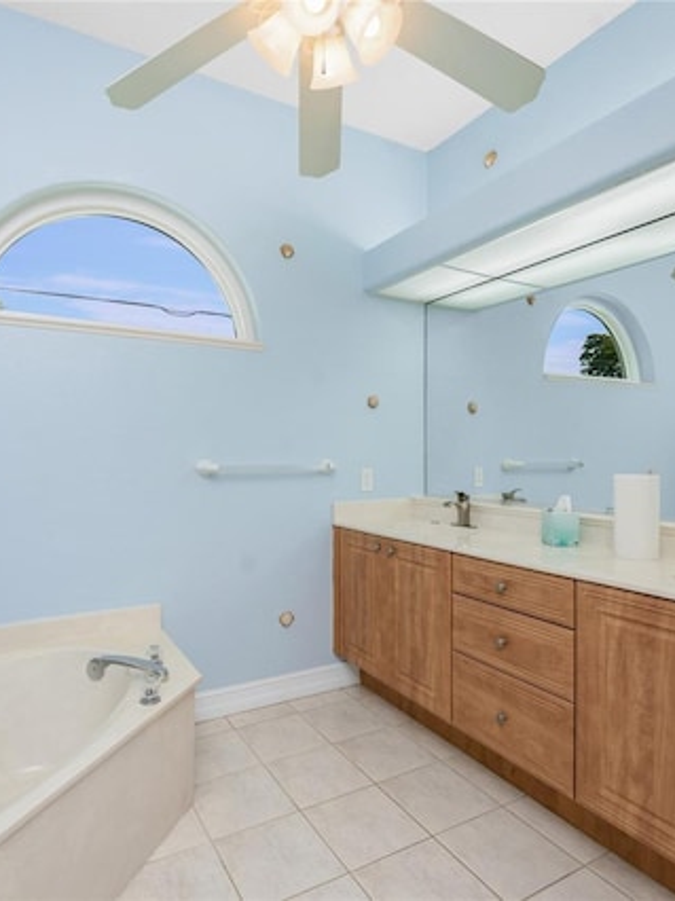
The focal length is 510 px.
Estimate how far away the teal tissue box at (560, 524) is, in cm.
205.7
